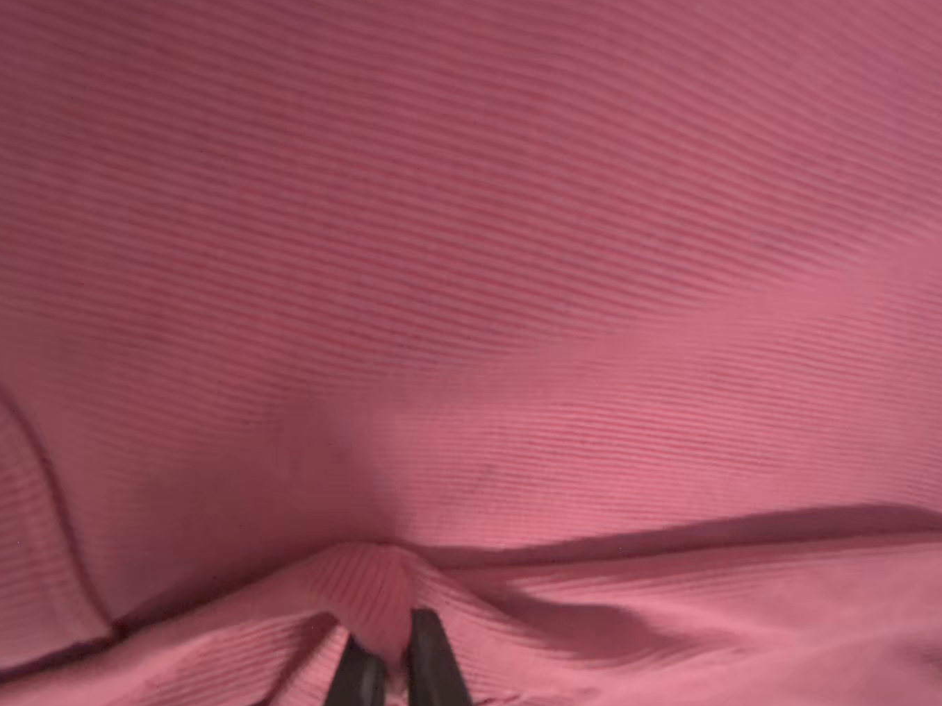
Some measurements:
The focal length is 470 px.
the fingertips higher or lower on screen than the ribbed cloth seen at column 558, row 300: Lower.
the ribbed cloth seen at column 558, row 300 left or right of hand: Right.
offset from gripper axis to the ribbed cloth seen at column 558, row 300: 2.8 centimeters right, then 6.1 centimeters up.
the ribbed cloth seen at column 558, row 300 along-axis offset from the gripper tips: 1.7 centimeters.
